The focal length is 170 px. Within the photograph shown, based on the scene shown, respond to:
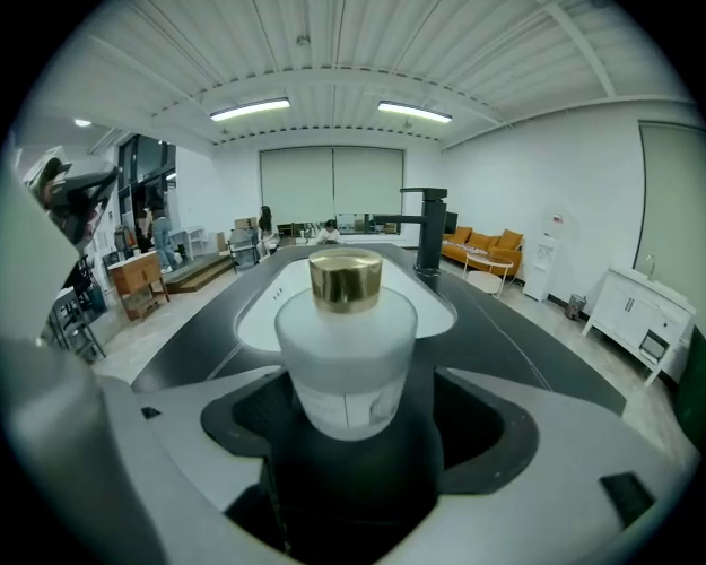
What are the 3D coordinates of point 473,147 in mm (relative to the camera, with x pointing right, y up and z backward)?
(2511, 2854, -2565)

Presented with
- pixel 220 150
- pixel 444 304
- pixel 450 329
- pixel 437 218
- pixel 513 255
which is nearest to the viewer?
pixel 450 329

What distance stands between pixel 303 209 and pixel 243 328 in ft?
14.309

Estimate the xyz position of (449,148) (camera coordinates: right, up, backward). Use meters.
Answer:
(2.366, 3.354, -3.273)

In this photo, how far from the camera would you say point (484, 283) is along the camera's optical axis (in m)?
1.818

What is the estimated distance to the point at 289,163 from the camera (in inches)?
136.82

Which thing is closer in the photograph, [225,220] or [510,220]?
[510,220]

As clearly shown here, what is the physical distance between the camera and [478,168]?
262.9 centimetres

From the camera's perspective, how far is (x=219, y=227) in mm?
3632

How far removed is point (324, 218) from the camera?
4141 mm

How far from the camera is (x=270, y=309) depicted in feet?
0.824

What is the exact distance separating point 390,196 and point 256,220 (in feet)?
11.095

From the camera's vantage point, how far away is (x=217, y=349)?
15.2 cm

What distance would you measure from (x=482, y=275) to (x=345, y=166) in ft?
12.285

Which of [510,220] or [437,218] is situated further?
[510,220]

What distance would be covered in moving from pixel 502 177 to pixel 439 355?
378.4 cm

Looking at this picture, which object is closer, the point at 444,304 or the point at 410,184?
the point at 444,304

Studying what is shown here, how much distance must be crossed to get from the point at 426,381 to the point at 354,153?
469.6cm

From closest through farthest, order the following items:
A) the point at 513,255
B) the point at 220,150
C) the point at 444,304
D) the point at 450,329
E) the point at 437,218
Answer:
the point at 450,329 < the point at 444,304 < the point at 437,218 < the point at 513,255 < the point at 220,150

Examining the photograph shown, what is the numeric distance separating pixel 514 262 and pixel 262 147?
5546 mm

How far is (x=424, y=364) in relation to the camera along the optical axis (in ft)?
0.462

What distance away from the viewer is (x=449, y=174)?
11.529 ft

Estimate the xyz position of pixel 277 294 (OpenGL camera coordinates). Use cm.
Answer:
(-14.1, -2.2, -30.3)
